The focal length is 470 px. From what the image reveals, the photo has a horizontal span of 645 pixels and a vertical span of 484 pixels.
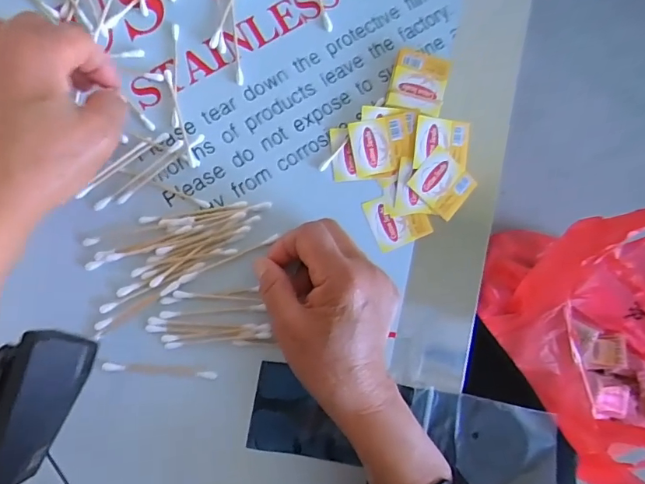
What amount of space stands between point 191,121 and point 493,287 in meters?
0.601

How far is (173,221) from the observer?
1.054ft

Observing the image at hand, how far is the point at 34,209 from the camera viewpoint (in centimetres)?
22.9

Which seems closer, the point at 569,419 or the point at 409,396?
the point at 409,396

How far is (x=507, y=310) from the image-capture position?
0.741 metres

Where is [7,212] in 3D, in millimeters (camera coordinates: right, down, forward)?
(-147, -14, 220)

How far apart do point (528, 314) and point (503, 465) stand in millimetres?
403

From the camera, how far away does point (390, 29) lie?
0.360 m

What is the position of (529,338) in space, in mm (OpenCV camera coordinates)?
(302, 141, 690)

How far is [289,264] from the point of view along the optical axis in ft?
1.028

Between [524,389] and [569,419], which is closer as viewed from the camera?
[524,389]

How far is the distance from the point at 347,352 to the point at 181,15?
0.260 m

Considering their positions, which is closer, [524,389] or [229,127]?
[229,127]

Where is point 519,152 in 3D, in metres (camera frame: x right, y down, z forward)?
(0.594, -0.271, 1.428)

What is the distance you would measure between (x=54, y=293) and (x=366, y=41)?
0.283 m

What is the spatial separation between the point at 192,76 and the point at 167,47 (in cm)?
2.7

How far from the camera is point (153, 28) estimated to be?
0.334m

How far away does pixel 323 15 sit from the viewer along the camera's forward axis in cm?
35.0

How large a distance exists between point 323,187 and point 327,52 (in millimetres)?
102

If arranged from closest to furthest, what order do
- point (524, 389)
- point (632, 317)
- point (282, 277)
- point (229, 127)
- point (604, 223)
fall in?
point (282, 277)
point (229, 127)
point (524, 389)
point (604, 223)
point (632, 317)

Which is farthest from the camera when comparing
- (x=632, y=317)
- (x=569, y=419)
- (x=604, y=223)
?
(x=632, y=317)

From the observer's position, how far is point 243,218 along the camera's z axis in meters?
0.327

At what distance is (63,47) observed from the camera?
243 mm
